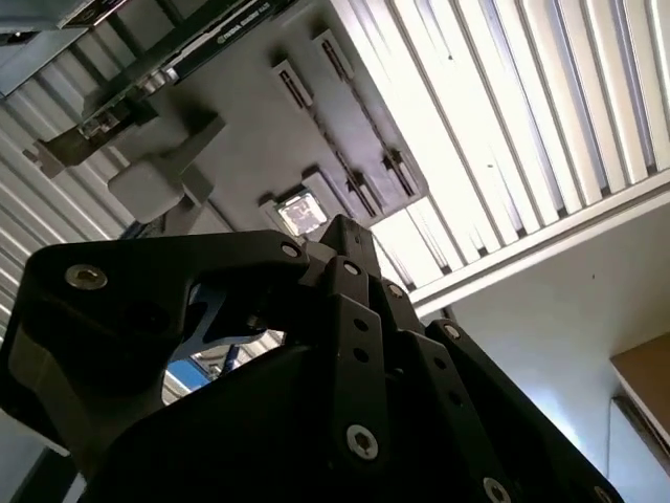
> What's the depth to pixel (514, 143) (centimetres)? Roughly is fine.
35 cm
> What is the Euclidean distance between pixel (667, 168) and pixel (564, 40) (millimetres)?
159 mm
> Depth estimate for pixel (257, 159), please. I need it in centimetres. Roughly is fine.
35 cm
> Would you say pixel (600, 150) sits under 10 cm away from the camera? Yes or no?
No
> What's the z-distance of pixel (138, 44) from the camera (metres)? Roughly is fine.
0.31 m
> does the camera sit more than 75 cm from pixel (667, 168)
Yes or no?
No
